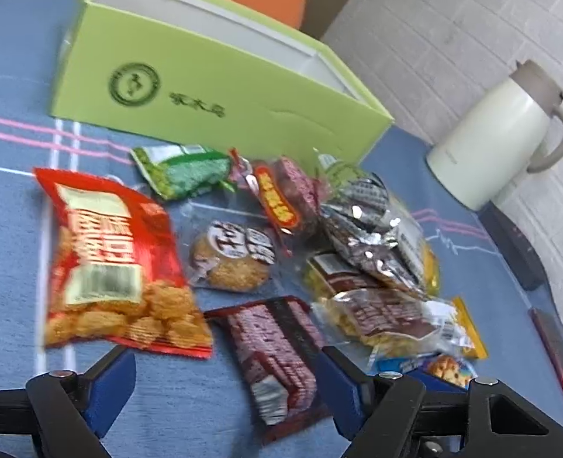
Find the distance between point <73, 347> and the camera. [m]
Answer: approx. 0.174 m
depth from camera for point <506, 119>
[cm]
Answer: approx. 59.8 cm
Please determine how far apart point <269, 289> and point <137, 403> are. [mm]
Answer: approx. 119 mm
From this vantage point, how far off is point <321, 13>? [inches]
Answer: approx. 46.4 in
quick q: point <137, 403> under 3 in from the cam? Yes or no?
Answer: no
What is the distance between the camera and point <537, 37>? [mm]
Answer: approx. 674 mm
